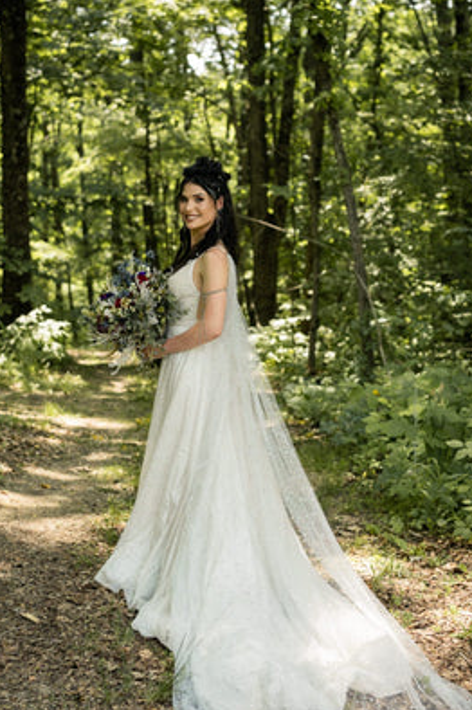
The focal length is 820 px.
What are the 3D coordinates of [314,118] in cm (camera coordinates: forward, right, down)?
(1144, 109, -329)

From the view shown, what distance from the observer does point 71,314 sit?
15230 millimetres

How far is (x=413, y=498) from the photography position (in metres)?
6.56

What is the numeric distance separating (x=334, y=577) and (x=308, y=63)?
819cm

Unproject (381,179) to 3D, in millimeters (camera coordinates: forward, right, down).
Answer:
(11605, 2044, -2477)

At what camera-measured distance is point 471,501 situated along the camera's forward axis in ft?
19.1

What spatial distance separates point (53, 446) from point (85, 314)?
4.34 m

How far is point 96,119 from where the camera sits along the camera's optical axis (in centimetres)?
2060

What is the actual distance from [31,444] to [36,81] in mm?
8707

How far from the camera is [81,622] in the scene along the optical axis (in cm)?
456

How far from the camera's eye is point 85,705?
370 centimetres

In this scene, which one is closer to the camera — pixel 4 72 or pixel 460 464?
pixel 460 464

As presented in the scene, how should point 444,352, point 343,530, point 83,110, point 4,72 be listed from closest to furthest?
point 343,530 → point 444,352 → point 4,72 → point 83,110

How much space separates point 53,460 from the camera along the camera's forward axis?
812cm

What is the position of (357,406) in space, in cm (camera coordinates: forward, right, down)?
(841, 124, 53)

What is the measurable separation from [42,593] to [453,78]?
10745 mm

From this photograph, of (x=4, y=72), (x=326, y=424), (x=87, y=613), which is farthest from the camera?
(x=4, y=72)

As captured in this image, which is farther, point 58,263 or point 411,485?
point 58,263

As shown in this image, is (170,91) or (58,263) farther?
(58,263)

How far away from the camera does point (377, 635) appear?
393cm

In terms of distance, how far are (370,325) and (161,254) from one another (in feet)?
56.8

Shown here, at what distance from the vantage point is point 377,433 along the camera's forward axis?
25.2 feet

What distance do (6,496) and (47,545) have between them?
108 cm
